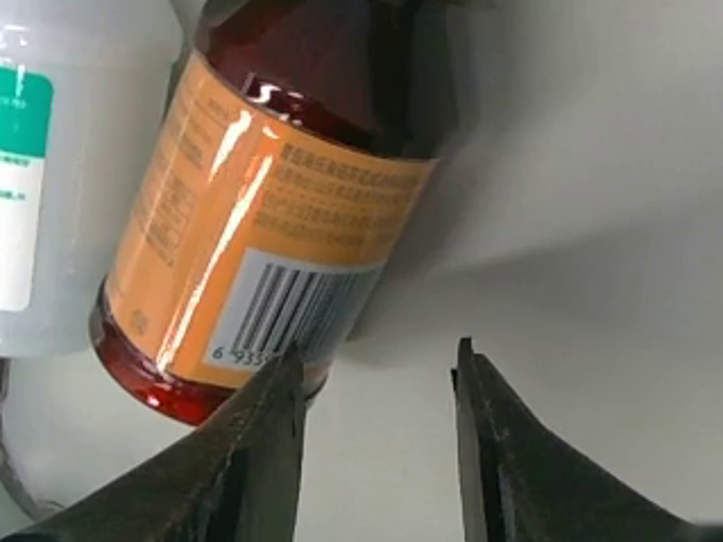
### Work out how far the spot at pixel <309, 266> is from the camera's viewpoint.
Close to 14.1 centimeters.

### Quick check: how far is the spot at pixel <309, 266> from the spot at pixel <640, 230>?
Looks like 5.9 centimeters.

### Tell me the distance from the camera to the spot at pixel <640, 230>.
I'd estimate 15.4 centimeters.

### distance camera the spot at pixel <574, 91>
The camera is 15.1 centimeters from the spot at pixel <574, 91>.

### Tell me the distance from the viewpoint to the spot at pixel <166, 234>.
Around 14.3 centimeters.

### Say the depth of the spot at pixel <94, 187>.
Depth: 16.3 centimeters.

